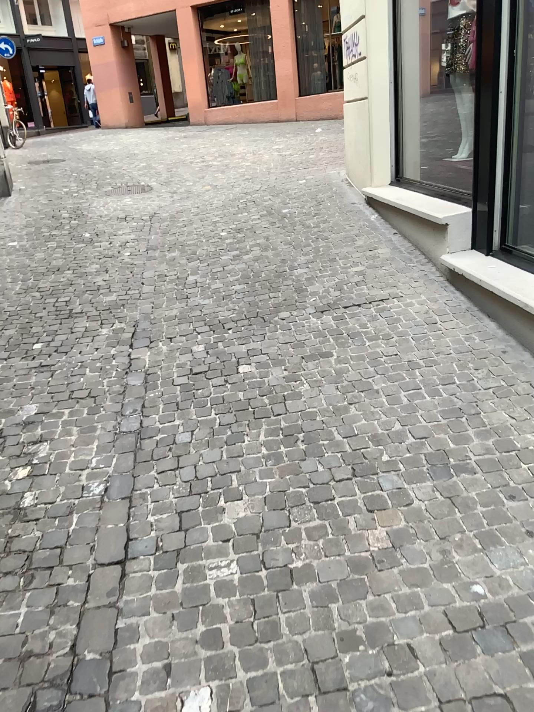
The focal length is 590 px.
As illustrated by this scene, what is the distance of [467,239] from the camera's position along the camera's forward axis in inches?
168

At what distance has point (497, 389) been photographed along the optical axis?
3.06 m

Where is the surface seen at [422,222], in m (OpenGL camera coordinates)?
(1.31, 1.05, -4.97)

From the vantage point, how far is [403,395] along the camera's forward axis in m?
3.09

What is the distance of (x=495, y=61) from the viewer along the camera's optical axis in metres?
3.86

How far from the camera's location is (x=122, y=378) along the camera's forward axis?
3.63 metres

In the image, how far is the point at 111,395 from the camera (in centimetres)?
346

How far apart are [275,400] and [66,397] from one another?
48.6 inches

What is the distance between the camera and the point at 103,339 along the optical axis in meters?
4.18

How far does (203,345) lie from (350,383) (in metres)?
1.13

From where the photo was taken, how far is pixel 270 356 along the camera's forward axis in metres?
3.66

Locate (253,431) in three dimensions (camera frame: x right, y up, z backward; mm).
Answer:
(-63, -414, -2967)

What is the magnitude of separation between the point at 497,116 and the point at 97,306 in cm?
321

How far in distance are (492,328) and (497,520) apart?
5.52 ft

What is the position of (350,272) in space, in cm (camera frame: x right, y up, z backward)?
(68, 61, -476)

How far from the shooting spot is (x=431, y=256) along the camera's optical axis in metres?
4.68
